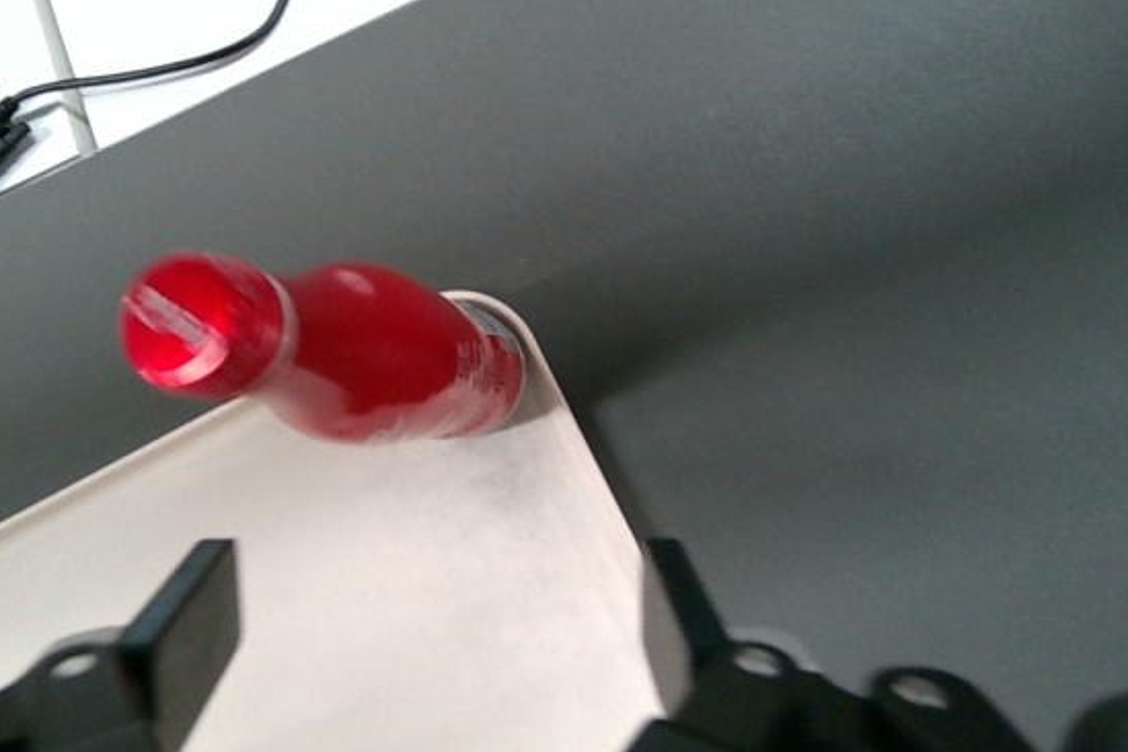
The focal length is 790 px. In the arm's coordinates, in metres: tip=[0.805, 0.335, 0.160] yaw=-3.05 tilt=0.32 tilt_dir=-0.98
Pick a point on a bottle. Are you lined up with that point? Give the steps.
Bottle: pixel (358, 354)
Spot straight below the gripper: (524, 486)
Gap right in the image: about -0.018 m
Gap up in the image: about 0.043 m
Image right, in the arm's axes = (cos(yaw), sin(yaw)) = (cos(-3.05), sin(-3.05)) = (-0.996, -0.091)
Image up, in the arm's axes = (-sin(yaw), cos(yaw)) = (0.091, -0.996)
Move = gap right * image right + gap up * image up = -0.018 * (-0.996, -0.091) + 0.043 * (0.091, -0.996) = (0.022, -0.041) m
Goal = tip + move = (0.805, 0.335) + (0.022, -0.041) = (0.827, 0.294) m
Distance to move = sqrt(0.022^2 + (-0.041)^2) = 0.047 m
Lined up (within 0.02 m)? 0.047 >= 0.02, so no
